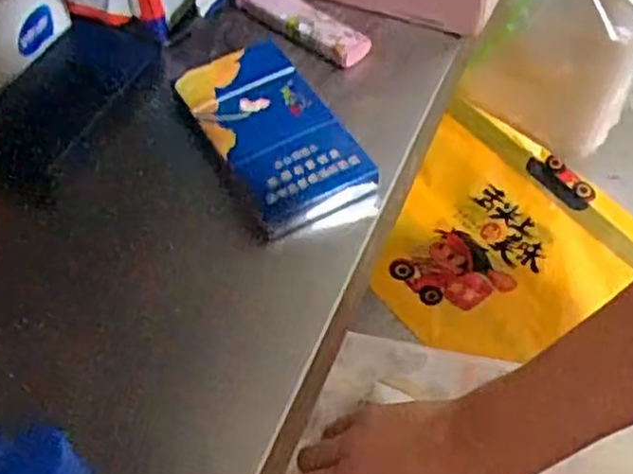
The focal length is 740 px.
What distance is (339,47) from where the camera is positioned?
36.2cm

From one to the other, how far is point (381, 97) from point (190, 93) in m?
0.094

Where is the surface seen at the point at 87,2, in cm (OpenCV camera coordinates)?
(-11.2, -11.5, 36.2)

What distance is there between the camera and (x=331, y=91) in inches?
14.34

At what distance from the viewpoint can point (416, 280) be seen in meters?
0.638

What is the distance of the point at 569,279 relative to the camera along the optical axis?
621 mm

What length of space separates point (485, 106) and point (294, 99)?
37.2 centimetres

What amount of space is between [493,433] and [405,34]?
0.728ft

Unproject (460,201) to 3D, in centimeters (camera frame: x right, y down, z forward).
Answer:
(13.2, -3.2, 67.4)

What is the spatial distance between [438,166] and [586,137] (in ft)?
0.444

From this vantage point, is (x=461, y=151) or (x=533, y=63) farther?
(x=461, y=151)

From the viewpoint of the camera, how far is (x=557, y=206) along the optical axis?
2.145ft

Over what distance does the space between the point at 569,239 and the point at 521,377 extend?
0.268m

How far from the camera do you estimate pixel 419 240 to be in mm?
666

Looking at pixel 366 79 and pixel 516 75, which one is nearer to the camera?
pixel 366 79

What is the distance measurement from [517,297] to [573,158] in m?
0.157

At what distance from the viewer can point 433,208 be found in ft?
2.208

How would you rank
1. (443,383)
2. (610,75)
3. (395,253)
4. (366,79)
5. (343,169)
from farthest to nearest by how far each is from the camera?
1. (395,253)
2. (610,75)
3. (443,383)
4. (366,79)
5. (343,169)

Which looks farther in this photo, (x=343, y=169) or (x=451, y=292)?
(x=451, y=292)

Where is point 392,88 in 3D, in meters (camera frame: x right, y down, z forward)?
(0.039, -0.075, 0.372)

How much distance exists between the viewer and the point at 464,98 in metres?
0.668

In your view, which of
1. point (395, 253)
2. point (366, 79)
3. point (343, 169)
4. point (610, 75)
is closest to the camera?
point (343, 169)

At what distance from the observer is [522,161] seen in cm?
66.9
